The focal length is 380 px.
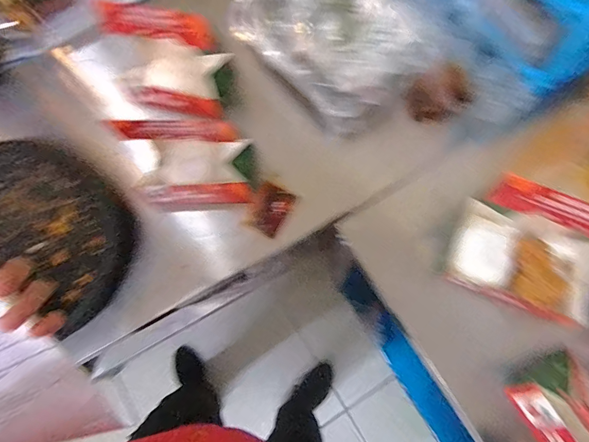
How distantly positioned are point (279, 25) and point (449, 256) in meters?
0.451

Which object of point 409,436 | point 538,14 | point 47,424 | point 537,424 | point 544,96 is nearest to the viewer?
point 47,424

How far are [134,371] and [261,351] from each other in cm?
41.4

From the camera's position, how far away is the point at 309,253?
1304 millimetres

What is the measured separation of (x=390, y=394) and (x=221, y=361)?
585mm

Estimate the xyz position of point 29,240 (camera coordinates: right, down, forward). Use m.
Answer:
(-0.407, 0.030, 0.636)

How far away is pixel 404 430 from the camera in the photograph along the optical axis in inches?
49.16

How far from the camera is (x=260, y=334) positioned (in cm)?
134.1

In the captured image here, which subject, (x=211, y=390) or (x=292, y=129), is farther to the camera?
(x=211, y=390)

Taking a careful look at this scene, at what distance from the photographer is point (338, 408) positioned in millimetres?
1269

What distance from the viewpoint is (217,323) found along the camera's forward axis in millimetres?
1343

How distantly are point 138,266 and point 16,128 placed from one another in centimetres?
41.5

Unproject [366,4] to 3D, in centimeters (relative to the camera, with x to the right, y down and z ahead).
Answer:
(12.0, -35.7, 62.1)

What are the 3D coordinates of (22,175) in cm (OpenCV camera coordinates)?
(-43.4, -7.3, 66.1)

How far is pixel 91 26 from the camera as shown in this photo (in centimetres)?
75.9

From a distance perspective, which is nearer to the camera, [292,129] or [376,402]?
[292,129]

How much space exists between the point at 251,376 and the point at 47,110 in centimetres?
97.1

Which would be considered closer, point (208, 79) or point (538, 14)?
point (538, 14)

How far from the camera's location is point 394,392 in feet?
4.166

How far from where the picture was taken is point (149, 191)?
63.8 cm

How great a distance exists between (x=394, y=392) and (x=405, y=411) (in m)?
0.072

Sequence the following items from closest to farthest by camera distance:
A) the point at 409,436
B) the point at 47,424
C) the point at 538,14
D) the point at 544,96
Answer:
the point at 47,424 → the point at 538,14 → the point at 544,96 → the point at 409,436

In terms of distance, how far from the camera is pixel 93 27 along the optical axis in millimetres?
753
